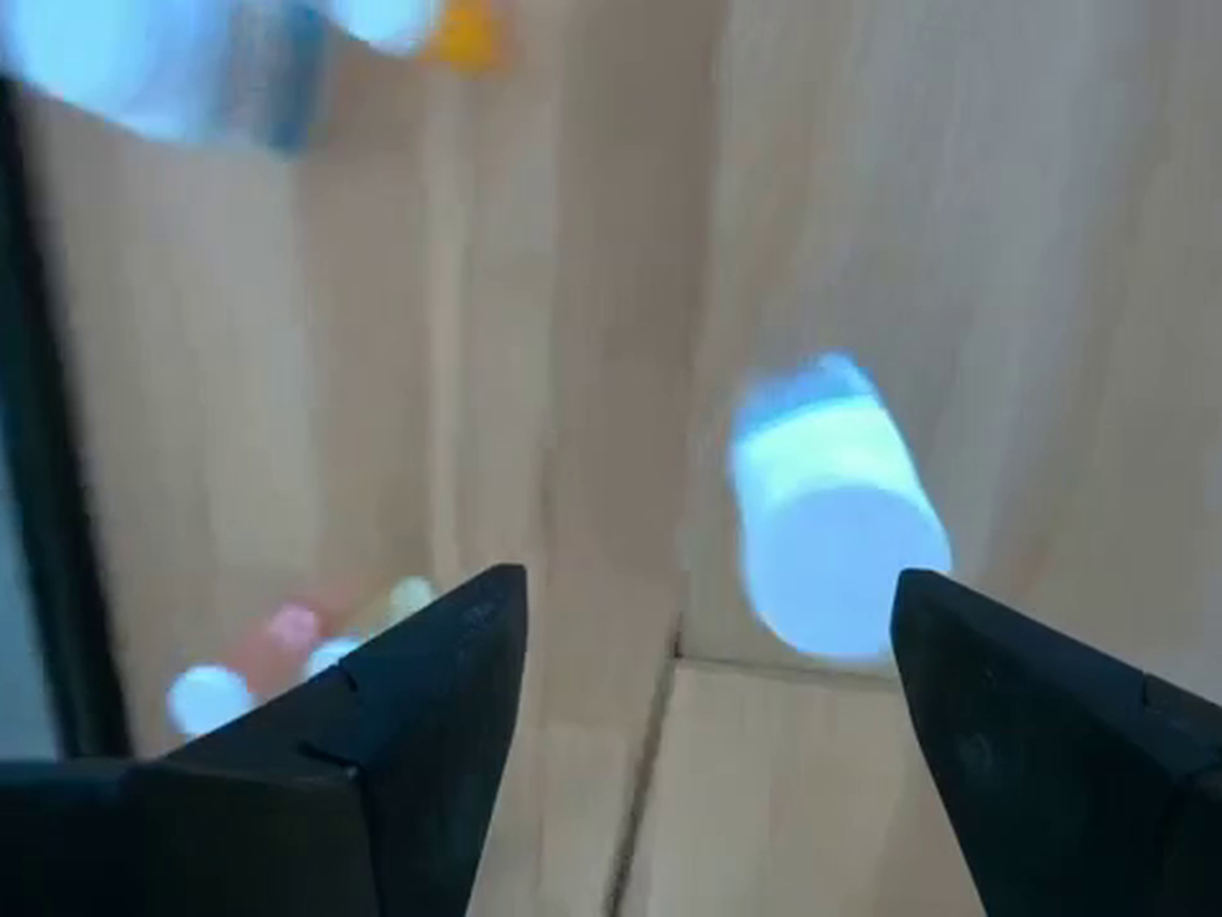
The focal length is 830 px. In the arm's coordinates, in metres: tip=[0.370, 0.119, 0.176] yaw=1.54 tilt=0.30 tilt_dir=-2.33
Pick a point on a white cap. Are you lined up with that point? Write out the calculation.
White cap: at (212, 699)
Where the gripper would land: (753, 527)
Gap right in the picture ≈ -0.189 m
Gap up in the picture ≈ -0.086 m
Picture right, in the arm's axes = (cos(yaw), sin(yaw)) = (cos(1.54), sin(1.54)) = (0.031, 1.000)
Picture up, in the arm's axes = (-sin(yaw), cos(yaw)) = (-1.000, 0.031)
Move = gap right · picture right + gap up · picture up = -0.189 · (0.031, 1.000) + (-0.086) · (-1.000, 0.031) = (0.080, -0.192) m
New position = tip + move = (0.370, 0.119) + (0.080, -0.192) = (0.450, -0.073) m
Length of the move = √(0.080² + (-0.192)²) = 0.208 m
Lined up (within 0.02 m)? 0.208 ≥ 0.02, so no
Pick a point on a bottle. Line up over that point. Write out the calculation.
Bottle: at (194, 72)
Where the gripper would land: (753, 527)
Gap right in the picture ≈ -0.152 m
Gap up in the picture ≈ 0.105 m
Picture right, in the arm's axes = (cos(yaw), sin(yaw)) = (cos(1.54), sin(1.54)) = (0.031, 1.000)
Picture up, in the arm's axes = (-sin(yaw), cos(yaw)) = (-1.000, 0.031)
Move = gap right · picture right + gap up · picture up = -0.152 · (0.031, 1.000) + 0.105 · (-1.000, 0.031) = (-0.110, -0.149) m
New position = tip + move = (0.370, 0.119) + (-0.110, -0.149) = (0.260, -0.030) m
Length of the move = √((-0.110)² + (-0.149)²) = 0.185 m
Already lined up (within 0.02 m)? 0.185 ≥ 0.02, so no
